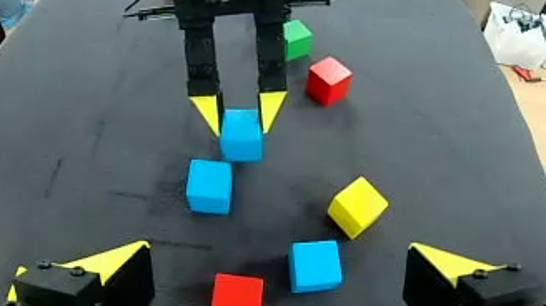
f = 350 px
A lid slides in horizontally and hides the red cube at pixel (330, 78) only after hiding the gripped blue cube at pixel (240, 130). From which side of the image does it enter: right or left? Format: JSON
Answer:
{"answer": "left"}
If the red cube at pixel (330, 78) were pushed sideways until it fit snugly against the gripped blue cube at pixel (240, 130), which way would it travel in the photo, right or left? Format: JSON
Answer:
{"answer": "left"}
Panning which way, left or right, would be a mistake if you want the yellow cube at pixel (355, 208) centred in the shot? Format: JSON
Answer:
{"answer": "left"}
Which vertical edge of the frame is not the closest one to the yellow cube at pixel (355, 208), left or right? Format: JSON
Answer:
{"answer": "left"}
